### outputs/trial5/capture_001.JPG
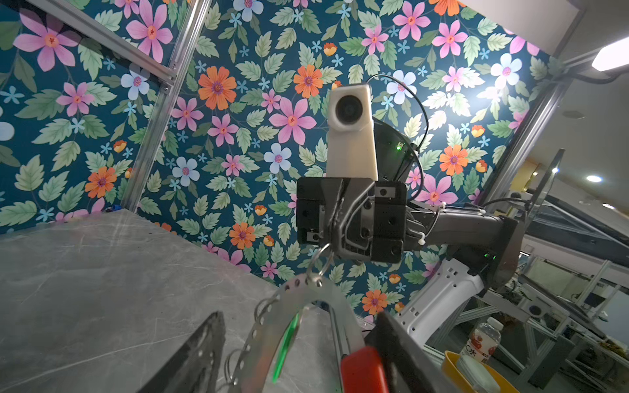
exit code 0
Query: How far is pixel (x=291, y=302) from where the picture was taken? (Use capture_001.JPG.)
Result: Roughly 3.7 inches from the viewpoint.
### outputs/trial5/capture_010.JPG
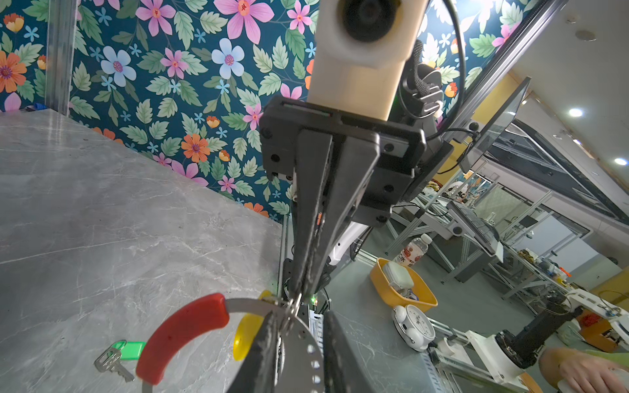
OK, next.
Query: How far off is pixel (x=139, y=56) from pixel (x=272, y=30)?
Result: Straight line: 14.4 inches.
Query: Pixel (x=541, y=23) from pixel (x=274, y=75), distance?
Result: About 27.1 inches apart.
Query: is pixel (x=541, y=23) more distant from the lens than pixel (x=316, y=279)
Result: yep
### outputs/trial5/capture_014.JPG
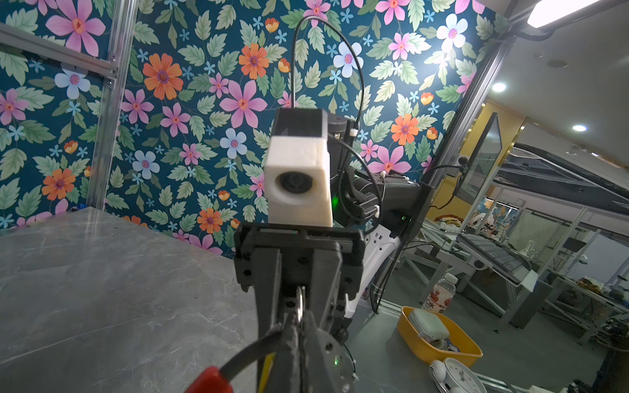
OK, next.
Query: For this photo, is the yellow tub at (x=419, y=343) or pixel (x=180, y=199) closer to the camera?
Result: the yellow tub at (x=419, y=343)
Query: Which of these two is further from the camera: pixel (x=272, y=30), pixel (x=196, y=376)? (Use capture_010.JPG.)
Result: Pixel (x=272, y=30) lies farther out.
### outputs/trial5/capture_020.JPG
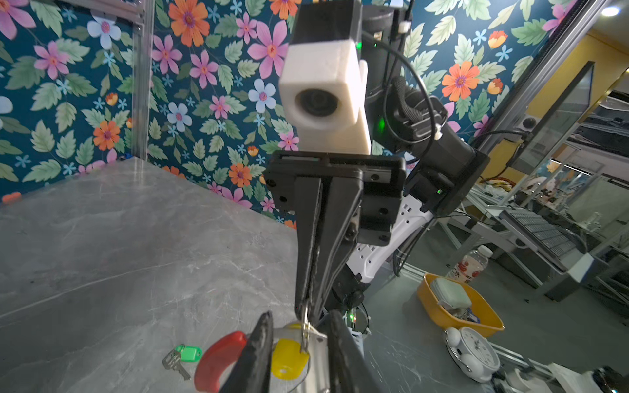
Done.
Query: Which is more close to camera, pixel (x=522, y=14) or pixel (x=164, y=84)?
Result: Pixel (x=522, y=14), I think.
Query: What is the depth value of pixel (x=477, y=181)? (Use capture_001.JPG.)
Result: About 27.5 inches.
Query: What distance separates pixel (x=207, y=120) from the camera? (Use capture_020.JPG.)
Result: About 28.9 inches.
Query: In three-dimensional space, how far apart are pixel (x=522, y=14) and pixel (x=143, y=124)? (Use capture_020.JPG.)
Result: The distance is about 43.1 inches.
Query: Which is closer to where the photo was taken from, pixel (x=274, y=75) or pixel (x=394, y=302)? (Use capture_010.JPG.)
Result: Pixel (x=274, y=75), by the look of it.
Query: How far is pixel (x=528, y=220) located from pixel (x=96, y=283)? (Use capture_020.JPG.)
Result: 38.1 inches
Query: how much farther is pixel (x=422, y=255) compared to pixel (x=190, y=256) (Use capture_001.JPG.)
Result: 4.9 inches, approximately.
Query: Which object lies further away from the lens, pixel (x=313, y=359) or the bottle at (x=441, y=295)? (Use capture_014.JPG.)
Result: I think the bottle at (x=441, y=295).
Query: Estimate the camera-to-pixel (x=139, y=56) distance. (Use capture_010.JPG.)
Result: Roughly 23.2 inches from the viewpoint.
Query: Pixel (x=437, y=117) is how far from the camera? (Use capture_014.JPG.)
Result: Somewhere near 27.4 inches.
